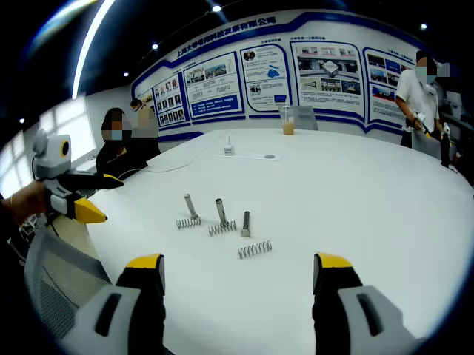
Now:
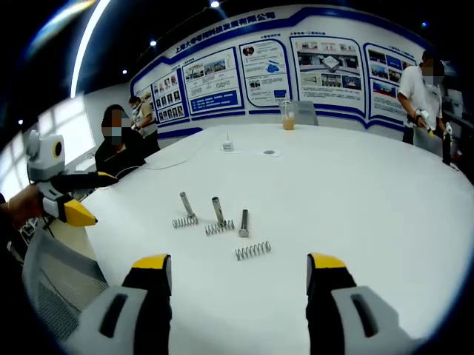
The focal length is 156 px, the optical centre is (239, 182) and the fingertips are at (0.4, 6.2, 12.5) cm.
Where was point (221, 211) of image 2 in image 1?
[223, 212]
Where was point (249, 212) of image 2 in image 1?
[251, 214]
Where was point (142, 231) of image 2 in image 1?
[143, 231]
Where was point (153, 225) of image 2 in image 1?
[156, 226]
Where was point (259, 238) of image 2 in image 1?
[260, 238]
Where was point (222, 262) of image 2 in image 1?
[223, 262]
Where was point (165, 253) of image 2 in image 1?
[159, 253]
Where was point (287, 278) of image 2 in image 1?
[288, 275]
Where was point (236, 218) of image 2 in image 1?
[238, 219]
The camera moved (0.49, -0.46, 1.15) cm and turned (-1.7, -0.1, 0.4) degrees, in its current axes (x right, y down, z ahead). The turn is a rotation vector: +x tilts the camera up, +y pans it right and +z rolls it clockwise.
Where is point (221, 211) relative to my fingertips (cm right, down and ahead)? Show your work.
In image 1: (223, 212)
Lens distortion: small
With the camera's turn undone = (223, 212) rotated by (1.7, 0.1, -0.4) degrees = (224, 207)
Disparity in y = 207 − 211 = -4 px, too small to triangulate
Depth ≈ 26.3 cm
Right of the camera ≈ -3.2 cm
Down from the camera ≈ 4.8 cm
Offset = (right, down, depth) − fingertips = (-3.2, 4.8, 26.3) − (0.4, 6.2, 12.5) = (-3.6, -1.4, 13.8) cm
Between the fingers? no
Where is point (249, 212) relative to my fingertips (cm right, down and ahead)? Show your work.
In image 1: (251, 214)
Lens distortion: small
With the camera's turn undone = (251, 214) rotated by (1.7, 0.1, -0.4) degrees = (251, 209)
Disparity in y = 209 − 212 = -3 px, too small to triangulate
Depth ≈ 29.8 cm
Right of the camera = (x − centre x) × depth / focal length = (249 − 239) × 29.8 / 156 = 1.9 cm
Down from the camera = (y − centre y) × depth / focal length = (212 − 182) × 29.8 / 156 = 5.7 cm
Offset = (right, down, depth) − fingertips = (1.9, 5.7, 29.8) − (0.4, 6.2, 12.5) = (1.5, -0.5, 17.3) cm
Between the fingers? no
